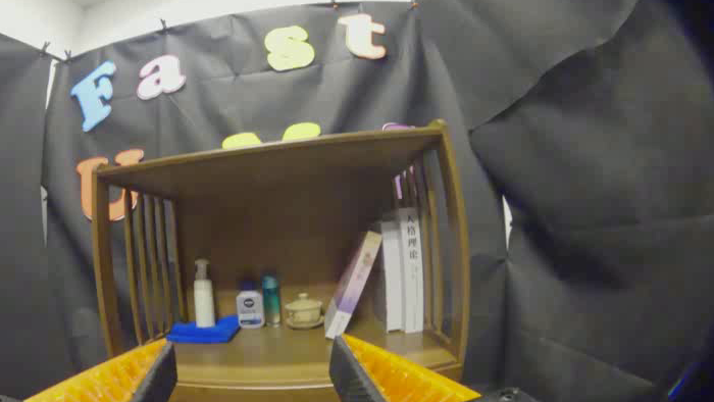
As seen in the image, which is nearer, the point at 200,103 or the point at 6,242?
the point at 6,242

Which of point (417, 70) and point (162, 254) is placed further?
point (417, 70)

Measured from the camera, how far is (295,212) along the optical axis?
2.535 ft

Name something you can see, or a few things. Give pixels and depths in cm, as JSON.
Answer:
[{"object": "small lidded jar", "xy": [303, 311], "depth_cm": 66.3}, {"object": "folded blue cloth", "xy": [203, 332], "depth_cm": 56.6}]

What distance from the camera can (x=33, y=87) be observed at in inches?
32.41

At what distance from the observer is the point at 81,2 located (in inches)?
64.48

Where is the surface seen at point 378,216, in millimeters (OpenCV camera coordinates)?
(55, 43, 799)

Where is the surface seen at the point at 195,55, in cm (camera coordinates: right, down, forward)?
(-71.9, -83.1, 130.2)

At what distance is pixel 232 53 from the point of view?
4.391 feet

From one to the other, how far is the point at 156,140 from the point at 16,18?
74.95 inches

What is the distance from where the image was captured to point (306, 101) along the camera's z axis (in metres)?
1.32

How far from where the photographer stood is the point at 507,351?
988 millimetres

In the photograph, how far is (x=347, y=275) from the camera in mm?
664

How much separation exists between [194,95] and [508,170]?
4.291ft

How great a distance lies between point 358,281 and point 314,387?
252 mm

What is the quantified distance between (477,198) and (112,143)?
1467 mm

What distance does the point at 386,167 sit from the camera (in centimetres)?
67.9

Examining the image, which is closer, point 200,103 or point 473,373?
point 473,373
